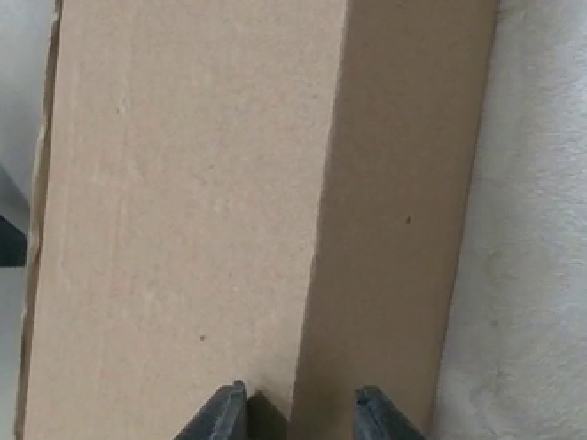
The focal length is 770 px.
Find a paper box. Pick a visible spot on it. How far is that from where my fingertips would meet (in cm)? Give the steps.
Where the fingertips would meet: pixel (299, 434), depth ~ 14.6 cm
Paper box: pixel (272, 128), depth ~ 14.6 cm
Ahead = object depth - fingertip depth = 14.6 - 14.6 = 0.0 cm
Right of the fingertips ~ -0.5 cm
Down from the fingertips ~ -5.8 cm
Straight-line distance = sqrt(ahead**2 + right**2 + down**2) = sqrt(0.0**2 + (-0.5)**2 + (-5.8)**2) = 5.8 cm
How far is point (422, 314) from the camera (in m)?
0.171
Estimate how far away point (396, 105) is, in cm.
15.0
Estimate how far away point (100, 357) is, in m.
0.182
